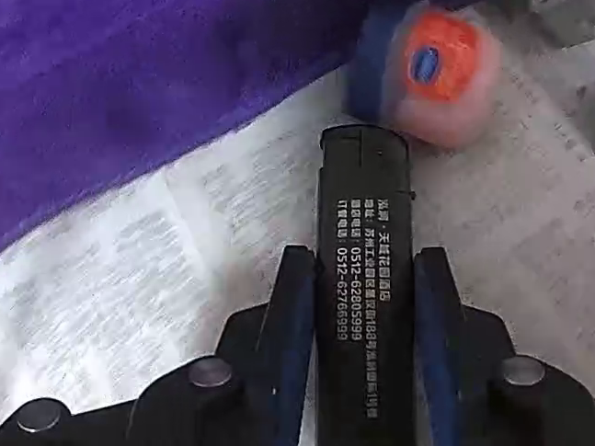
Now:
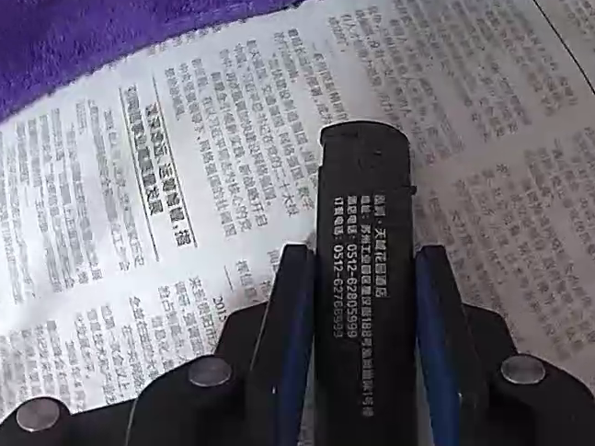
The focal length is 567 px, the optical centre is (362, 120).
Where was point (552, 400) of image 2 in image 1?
on the gripper
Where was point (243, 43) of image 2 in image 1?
out of view
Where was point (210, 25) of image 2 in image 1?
out of view
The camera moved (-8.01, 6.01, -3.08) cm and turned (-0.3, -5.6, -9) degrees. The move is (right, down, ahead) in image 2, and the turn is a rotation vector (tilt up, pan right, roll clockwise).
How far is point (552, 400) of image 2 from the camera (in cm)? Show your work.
In image 1: it moves with the camera, so can't triangulate
Depth by eye ~ 7.1 cm
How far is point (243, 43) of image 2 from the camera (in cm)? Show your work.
In image 1: out of view, so can't triangulate
Depth by eye ~ 15.4 cm
